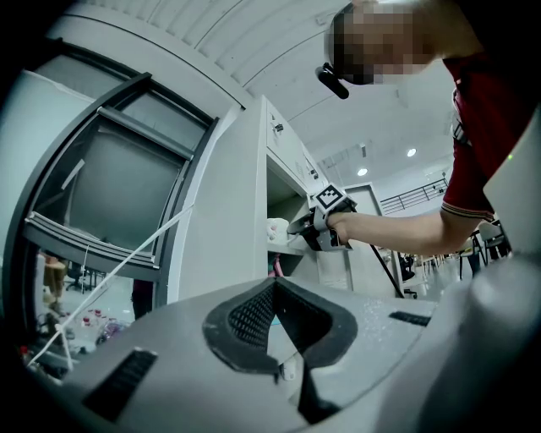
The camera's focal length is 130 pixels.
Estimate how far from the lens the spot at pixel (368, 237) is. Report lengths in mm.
227 mm.
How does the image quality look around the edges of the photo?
The view is strongly curved by a wide-angle lens, and the corners are dark.
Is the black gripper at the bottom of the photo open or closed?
It is open, with a gap between its two black fingers.
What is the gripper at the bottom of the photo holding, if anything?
Nothing that can be seen
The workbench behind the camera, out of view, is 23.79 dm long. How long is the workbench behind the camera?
The workbench is 23.79 dm long.
